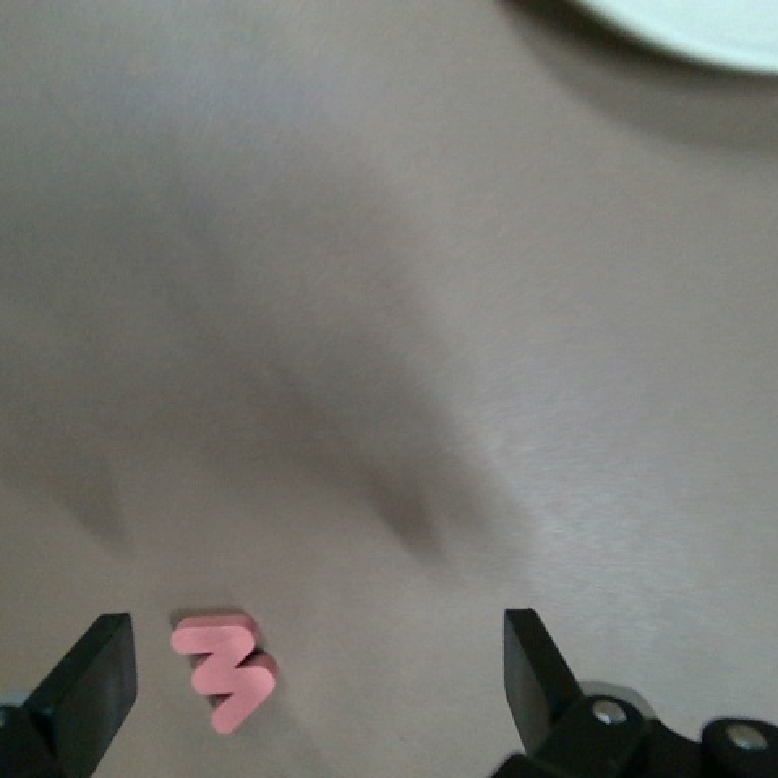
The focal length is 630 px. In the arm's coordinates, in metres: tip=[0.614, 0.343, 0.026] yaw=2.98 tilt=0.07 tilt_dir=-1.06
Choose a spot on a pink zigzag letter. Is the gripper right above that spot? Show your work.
Pink zigzag letter: at (226, 665)
Going straight down, the gripper lands at: (329, 580)
Error right in the picture ≈ -0.031 m
Error up in the picture ≈ -0.022 m
Picture right, in the arm's axes = (cos(yaw), sin(yaw)) = (cos(2.98), sin(2.98)) = (-0.987, 0.161)
Picture up, in the arm's axes = (-sin(yaw), cos(yaw)) = (-0.161, -0.987)
Move = error right * picture right + error up * picture up = -0.031 * (-0.987, 0.161) + (-0.022) * (-0.161, -0.987) = (0.034, 0.017) m
New position = tip + move = (0.614, 0.343) + (0.034, 0.017) = (0.648, 0.360) m
Length of the move = sqrt(0.034^2 + 0.017^2) = 0.038 m
Lined up (within 0.02 m)? 0.038 >= 0.02, so no
